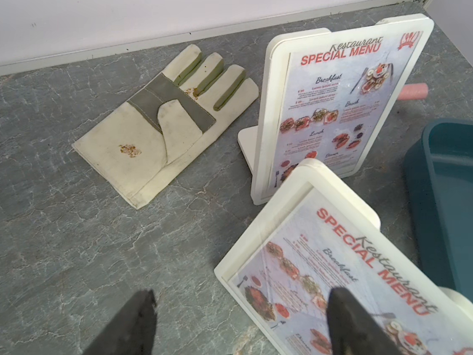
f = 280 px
The estimated width of the glove at pixel (143,144) is 5.2 in.
